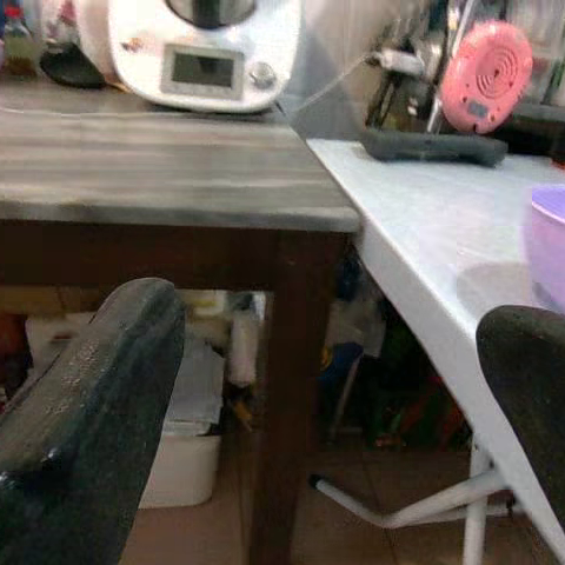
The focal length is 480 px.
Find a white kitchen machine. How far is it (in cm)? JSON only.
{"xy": [205, 55], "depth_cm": 72.4}
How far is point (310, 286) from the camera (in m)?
0.469
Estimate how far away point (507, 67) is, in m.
0.694
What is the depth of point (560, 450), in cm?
7.7
